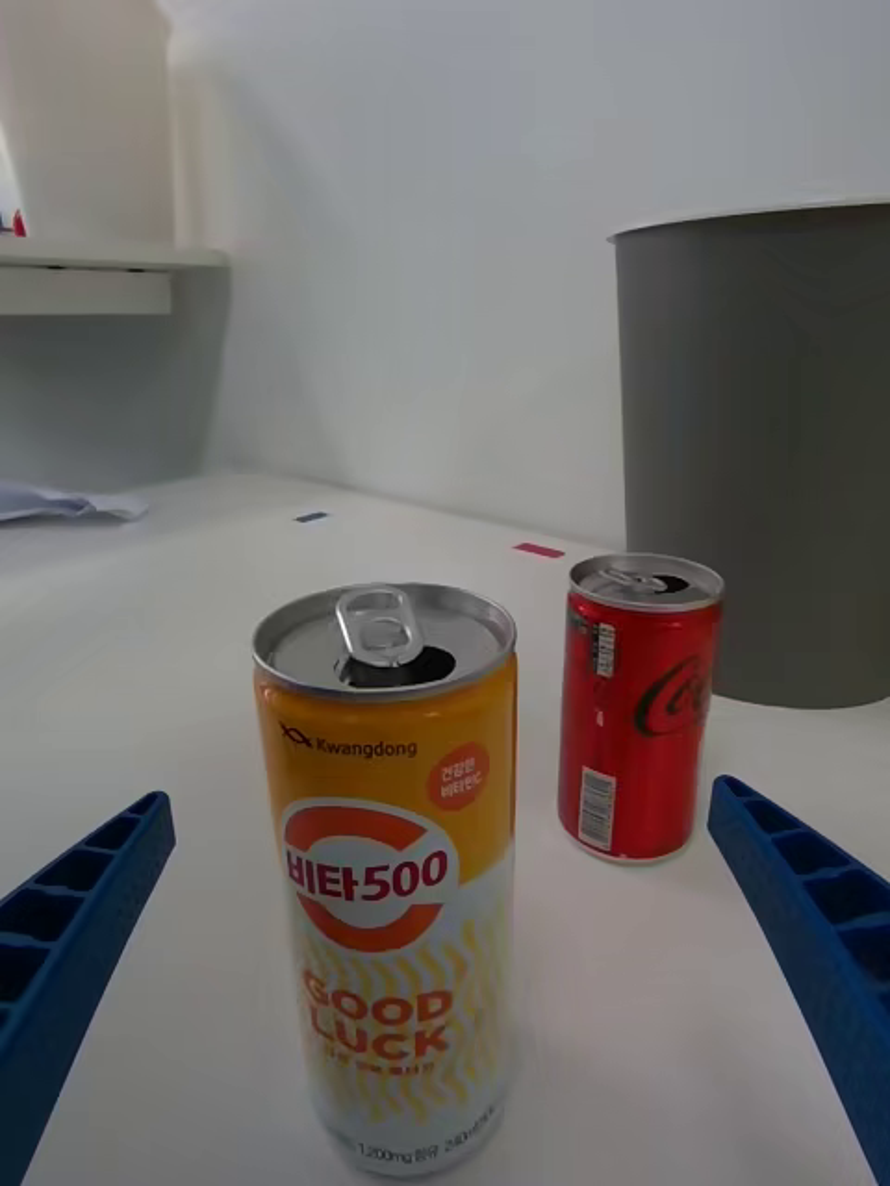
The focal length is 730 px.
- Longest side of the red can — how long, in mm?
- 113 mm
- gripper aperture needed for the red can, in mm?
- 49 mm
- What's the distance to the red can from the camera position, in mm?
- 241 mm
